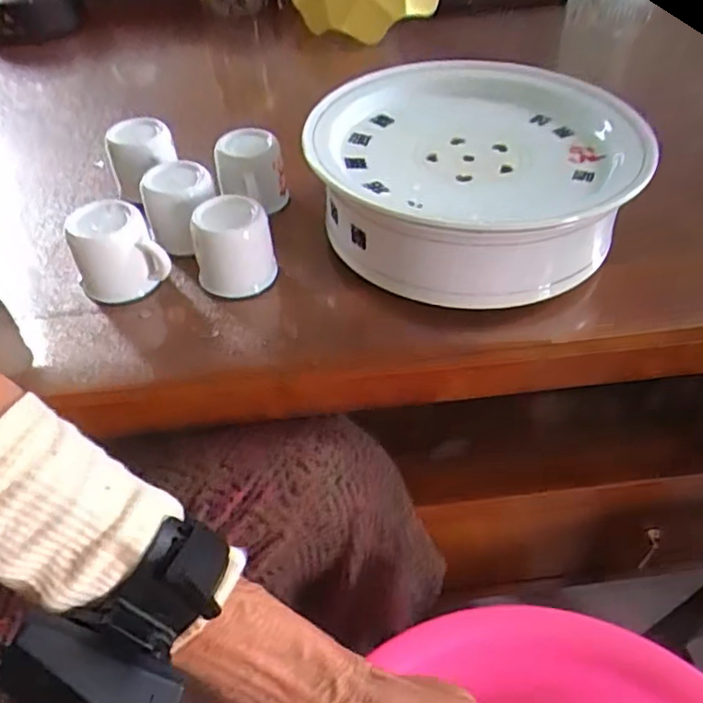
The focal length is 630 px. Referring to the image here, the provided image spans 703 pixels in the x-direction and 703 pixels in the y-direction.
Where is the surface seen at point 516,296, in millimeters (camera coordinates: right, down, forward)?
(105, -35, 401)

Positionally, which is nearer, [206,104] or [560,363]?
[560,363]

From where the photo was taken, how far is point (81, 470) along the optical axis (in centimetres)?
27.4

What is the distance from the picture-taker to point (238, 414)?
397 mm

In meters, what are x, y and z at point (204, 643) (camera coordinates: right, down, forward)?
(-0.067, 0.133, 0.285)

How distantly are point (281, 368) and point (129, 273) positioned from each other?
12.7cm

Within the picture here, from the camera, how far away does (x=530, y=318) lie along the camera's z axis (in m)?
0.419

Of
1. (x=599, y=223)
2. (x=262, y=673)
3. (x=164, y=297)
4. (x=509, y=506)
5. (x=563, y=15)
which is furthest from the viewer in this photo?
(x=563, y=15)

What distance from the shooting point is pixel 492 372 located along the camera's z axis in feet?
1.316

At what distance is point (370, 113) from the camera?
0.487m

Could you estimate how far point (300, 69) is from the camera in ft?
2.814

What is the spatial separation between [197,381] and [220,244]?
9.0 cm

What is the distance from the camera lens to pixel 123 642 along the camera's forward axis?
0.259 metres

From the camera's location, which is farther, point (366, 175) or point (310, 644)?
point (366, 175)

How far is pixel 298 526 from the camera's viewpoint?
38.4 centimetres

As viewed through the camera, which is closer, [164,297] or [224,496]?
[224,496]

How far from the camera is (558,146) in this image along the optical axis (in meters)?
0.455

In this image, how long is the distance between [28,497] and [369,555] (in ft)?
0.815

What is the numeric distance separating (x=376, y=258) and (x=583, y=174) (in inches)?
5.87

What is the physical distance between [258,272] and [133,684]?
0.859ft

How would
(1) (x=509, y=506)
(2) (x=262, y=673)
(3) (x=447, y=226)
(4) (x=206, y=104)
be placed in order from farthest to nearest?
(4) (x=206, y=104)
(1) (x=509, y=506)
(3) (x=447, y=226)
(2) (x=262, y=673)

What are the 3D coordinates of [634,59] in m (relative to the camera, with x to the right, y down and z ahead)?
(0.455, -0.469, 1.020)

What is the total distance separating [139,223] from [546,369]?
0.285 m
